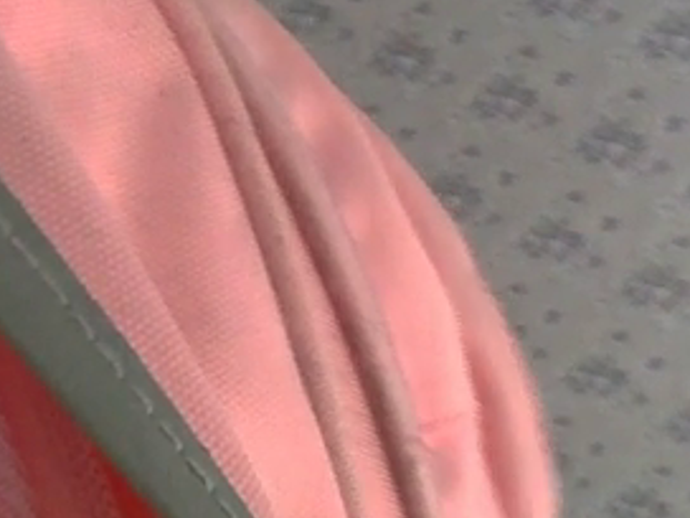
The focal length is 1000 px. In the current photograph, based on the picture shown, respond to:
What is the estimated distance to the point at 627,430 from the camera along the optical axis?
806 mm

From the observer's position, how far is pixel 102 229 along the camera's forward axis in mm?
103

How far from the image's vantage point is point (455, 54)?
2.559 feet

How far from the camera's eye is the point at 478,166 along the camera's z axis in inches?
31.25

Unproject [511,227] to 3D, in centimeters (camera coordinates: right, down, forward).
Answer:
(13.0, -2.5, 79.7)

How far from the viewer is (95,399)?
0.251 ft

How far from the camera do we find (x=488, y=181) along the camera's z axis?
2.606 feet

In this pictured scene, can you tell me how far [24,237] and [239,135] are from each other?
0.177 feet

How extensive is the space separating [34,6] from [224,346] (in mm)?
46

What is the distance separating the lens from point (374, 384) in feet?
0.44

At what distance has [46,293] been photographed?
78 millimetres

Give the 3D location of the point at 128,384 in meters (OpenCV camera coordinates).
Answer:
(-0.017, 0.010, 0.077)

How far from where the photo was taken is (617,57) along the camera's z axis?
2.447 ft

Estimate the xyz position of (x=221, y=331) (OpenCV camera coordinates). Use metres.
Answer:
(-0.015, 0.009, 0.117)
